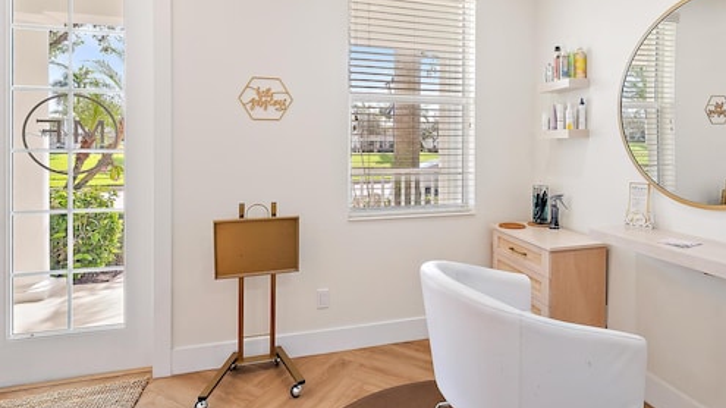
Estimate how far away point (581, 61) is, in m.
2.614
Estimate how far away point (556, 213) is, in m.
2.824
